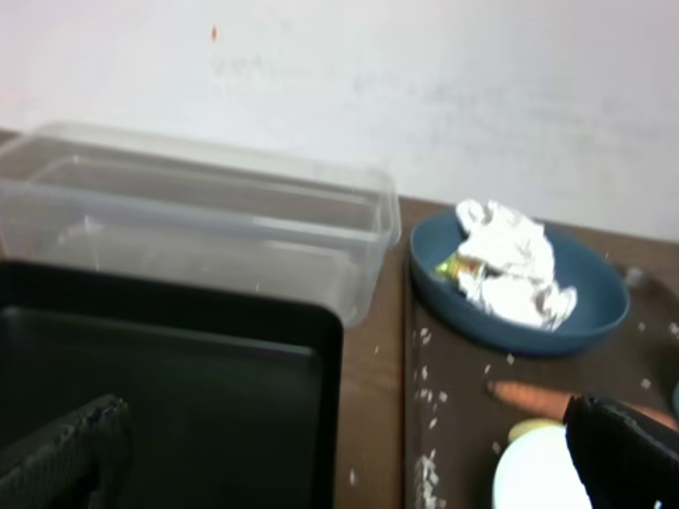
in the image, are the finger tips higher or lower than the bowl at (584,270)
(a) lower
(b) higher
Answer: (a) lower
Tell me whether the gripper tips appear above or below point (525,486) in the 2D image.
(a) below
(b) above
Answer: (b) above
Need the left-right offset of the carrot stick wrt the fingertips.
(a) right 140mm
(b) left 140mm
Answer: (a) right 140mm
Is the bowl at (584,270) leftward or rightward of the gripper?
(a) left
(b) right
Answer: (b) right
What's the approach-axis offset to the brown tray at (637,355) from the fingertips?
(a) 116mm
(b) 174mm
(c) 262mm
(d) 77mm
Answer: (c) 262mm
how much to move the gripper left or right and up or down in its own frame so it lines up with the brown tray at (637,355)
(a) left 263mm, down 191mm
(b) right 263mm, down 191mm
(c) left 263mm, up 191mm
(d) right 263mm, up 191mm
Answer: (b) right 263mm, down 191mm
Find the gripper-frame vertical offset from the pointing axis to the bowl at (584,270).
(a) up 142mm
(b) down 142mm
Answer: (b) down 142mm
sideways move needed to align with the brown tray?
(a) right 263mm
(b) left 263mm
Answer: (a) right 263mm
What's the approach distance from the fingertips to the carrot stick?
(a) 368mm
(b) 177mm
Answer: (b) 177mm
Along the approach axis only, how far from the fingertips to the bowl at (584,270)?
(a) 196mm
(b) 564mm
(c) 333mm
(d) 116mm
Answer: (c) 333mm
